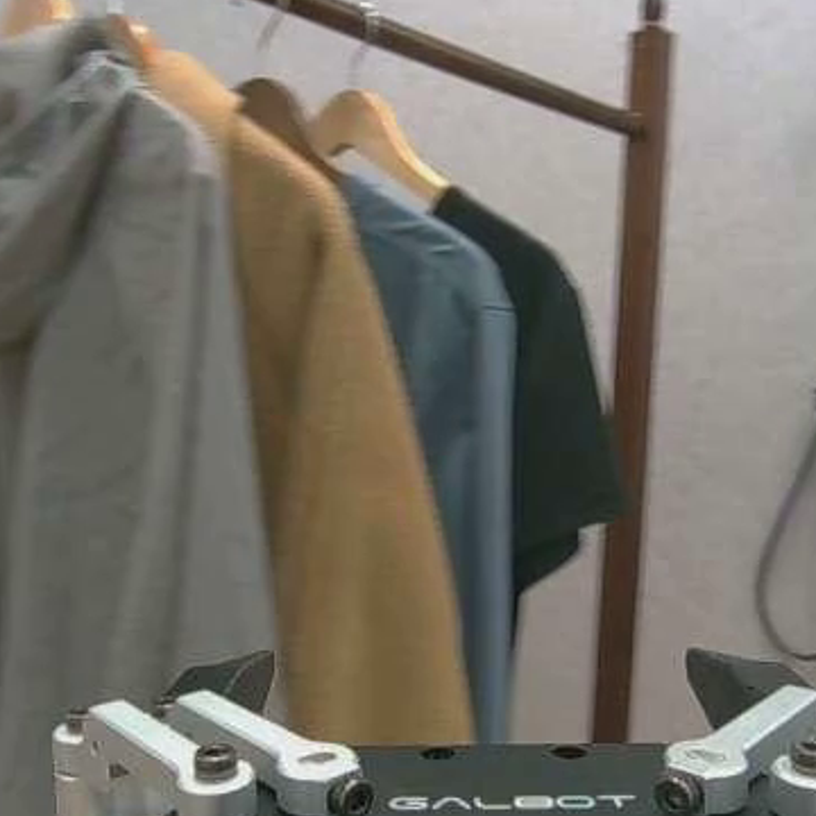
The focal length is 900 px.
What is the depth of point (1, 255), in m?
0.463
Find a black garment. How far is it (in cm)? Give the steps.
Pixel: (565, 468)
Edge pixels: (499, 217), (572, 556)
Span in the image = √((572 - 499)² + (556 - 217)²) = 347 px
Real span ≈ 24.9 cm
Depth = focal length · real span / span in the image = 900 · 24.9 / 347 = 64.6 cm
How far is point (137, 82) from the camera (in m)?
0.467
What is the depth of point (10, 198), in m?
0.481
